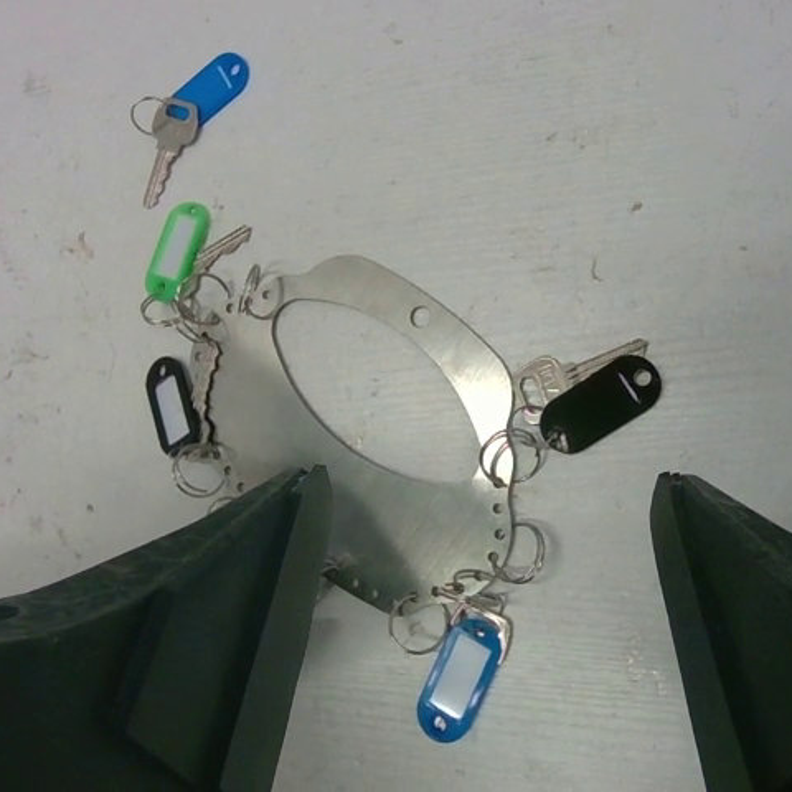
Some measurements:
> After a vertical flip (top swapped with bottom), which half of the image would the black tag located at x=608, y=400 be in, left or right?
right
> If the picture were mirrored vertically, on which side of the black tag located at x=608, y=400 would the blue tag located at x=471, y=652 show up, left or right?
left
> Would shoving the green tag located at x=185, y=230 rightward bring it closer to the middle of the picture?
yes
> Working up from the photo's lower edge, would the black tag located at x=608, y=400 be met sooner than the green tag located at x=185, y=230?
yes
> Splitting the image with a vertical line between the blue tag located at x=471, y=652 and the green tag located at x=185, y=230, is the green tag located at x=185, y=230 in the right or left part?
left
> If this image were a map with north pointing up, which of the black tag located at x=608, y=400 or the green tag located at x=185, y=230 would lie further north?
the green tag
